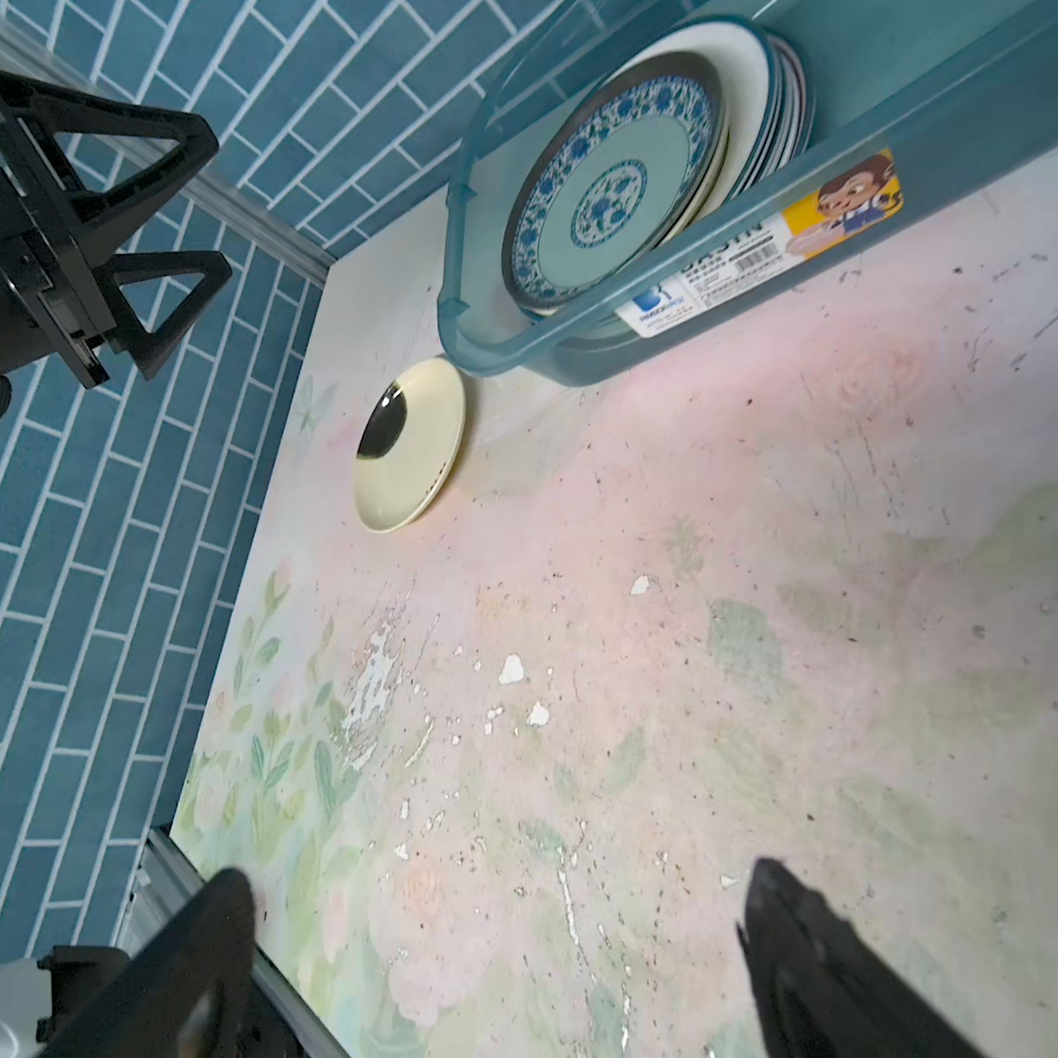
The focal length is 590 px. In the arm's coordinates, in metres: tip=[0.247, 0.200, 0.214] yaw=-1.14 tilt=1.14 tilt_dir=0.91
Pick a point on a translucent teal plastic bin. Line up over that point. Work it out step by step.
Translucent teal plastic bin: at (955, 129)
Where the gripper would land: (866, 882)
Gap right in the picture ~ 0.108 m
Gap up in the picture ~ 0.240 m
Picture right, in the arm's axes = (cos(yaw), sin(yaw)) = (cos(-1.14), sin(-1.14)) = (0.418, -0.909)
Picture up, in the arm's axes = (-sin(yaw), cos(yaw)) = (0.909, 0.418)
Move = gap right * picture right + gap up * picture up = 0.108 * (0.418, -0.909) + 0.240 * (0.909, 0.418) = (0.263, 0.002) m
New position = tip + move = (0.247, 0.200) + (0.263, 0.002) = (0.510, 0.202) m
Distance to move = sqrt(0.263**2 + 0.002**2) = 0.263 m
Lined up before the move (within 0.02 m)? 0.263 >= 0.02, so no
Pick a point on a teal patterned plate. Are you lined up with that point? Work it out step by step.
Teal patterned plate: at (613, 197)
Where the gripper would land: (866, 882)
Gap right in the picture ~ -0.034 m
Gap up in the picture ~ 0.348 m
Picture right, in the arm's axes = (cos(yaw), sin(yaw)) = (cos(-1.14), sin(-1.14)) = (0.418, -0.909)
Picture up, in the arm's axes = (-sin(yaw), cos(yaw)) = (0.909, 0.418)
Move = gap right * picture right + gap up * picture up = -0.034 * (0.418, -0.909) + 0.348 * (0.909, 0.418) = (0.302, 0.176) m
New position = tip + move = (0.247, 0.200) + (0.302, 0.176) = (0.549, 0.376) m
Distance to move = sqrt(0.302**2 + 0.176**2) = 0.350 m
Lined up (within 0.02 m)? 0.350 >= 0.02, so no
